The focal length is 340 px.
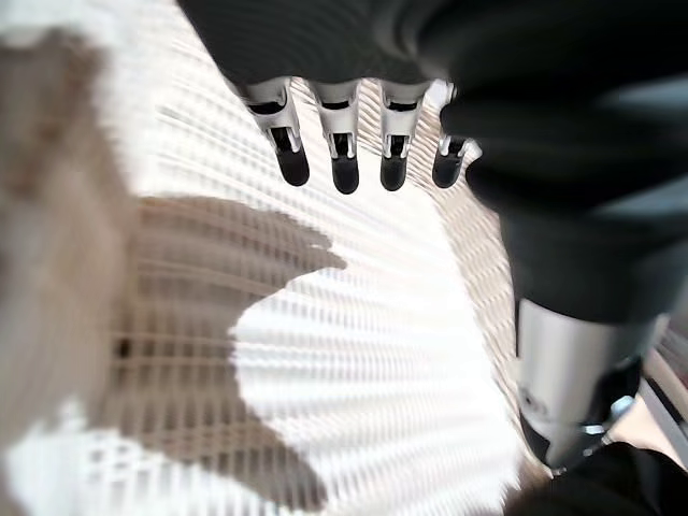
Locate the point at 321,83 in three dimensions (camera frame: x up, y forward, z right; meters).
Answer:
(0.048, 0.083, -0.007)

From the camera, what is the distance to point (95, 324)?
10.2 centimetres

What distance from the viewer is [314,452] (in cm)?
14.4

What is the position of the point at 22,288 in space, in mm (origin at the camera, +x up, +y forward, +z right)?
(-3, 80, -78)

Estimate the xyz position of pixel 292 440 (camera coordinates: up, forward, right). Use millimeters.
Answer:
(-67, 139, -24)

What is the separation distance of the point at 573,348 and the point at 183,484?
0.116 metres

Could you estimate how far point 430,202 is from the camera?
0.329 meters

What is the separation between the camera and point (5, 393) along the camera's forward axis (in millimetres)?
73

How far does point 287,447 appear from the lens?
0.445 ft

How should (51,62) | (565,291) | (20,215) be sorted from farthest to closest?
1. (51,62)
2. (20,215)
3. (565,291)

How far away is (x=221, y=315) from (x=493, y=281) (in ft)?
0.830

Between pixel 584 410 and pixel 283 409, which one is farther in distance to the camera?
pixel 283 409

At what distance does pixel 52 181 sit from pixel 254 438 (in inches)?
4.19

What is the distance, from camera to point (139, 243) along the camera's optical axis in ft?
0.413

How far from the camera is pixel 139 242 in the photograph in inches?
4.96

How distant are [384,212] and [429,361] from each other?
120 mm

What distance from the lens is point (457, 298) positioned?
28.9 cm

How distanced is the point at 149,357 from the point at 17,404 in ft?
0.126

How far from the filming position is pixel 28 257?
8.3 centimetres

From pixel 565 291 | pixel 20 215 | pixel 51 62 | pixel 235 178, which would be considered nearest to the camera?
pixel 565 291

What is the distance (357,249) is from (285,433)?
0.412 ft

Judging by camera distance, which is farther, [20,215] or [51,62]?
[51,62]
